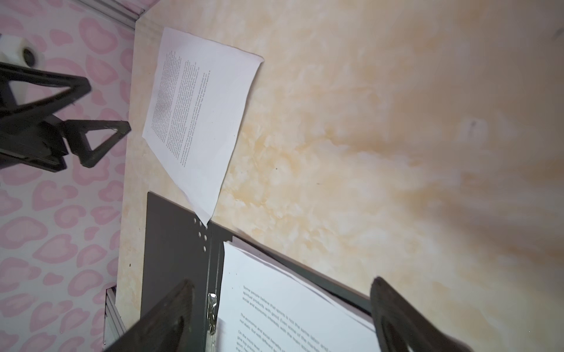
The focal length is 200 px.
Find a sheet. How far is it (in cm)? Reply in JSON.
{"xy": [204, 74], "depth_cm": 28.3}
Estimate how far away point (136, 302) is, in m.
0.441
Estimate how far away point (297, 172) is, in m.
0.182
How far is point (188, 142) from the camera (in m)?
0.309
